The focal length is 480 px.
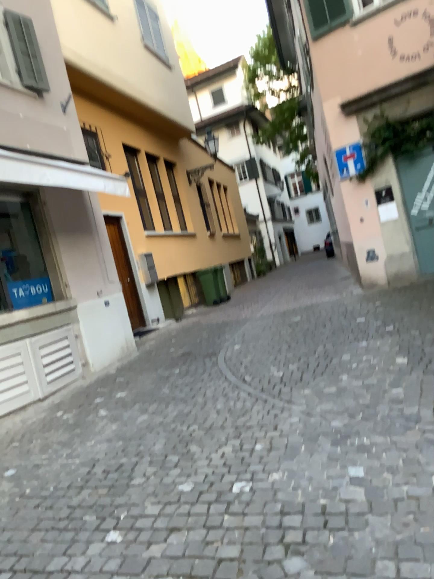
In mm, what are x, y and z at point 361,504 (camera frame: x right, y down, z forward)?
(716, 1086, 2352)

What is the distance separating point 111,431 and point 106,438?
141 mm

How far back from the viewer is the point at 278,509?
2.43m

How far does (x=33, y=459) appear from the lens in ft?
12.1

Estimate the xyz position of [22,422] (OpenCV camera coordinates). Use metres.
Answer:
(-1.91, 1.38, 4.72)

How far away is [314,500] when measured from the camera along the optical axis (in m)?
2.46

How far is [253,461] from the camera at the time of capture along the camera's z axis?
3002mm

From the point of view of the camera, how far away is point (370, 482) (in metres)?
2.52

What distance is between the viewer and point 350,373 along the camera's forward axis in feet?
13.7

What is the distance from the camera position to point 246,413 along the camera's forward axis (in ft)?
12.7

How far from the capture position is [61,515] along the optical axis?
2781 mm

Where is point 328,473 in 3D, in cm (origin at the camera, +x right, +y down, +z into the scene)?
(63, 106, 269)

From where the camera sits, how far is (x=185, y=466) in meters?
3.09

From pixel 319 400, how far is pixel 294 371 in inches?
31.4

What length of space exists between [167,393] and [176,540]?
7.73ft

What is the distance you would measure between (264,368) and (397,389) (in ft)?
4.93
